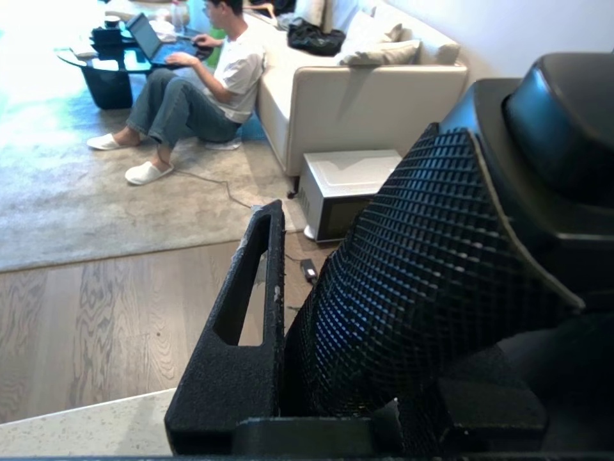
### If you measured from the camera, would the spot at (x=297, y=250) or the spot at (x=71, y=115) be closer?
spot at (x=297, y=250)

### If you measured from the camera, would the spot at (x=209, y=136) or the spot at (x=4, y=209) be closer?
spot at (x=4, y=209)

### If you measured from the camera, would the spot at (x=162, y=301) or the spot at (x=54, y=130) be closer?
spot at (x=162, y=301)

### i need the depth for the spot at (x=489, y=43)
In cm, please. No need to be exact. Number only.
172

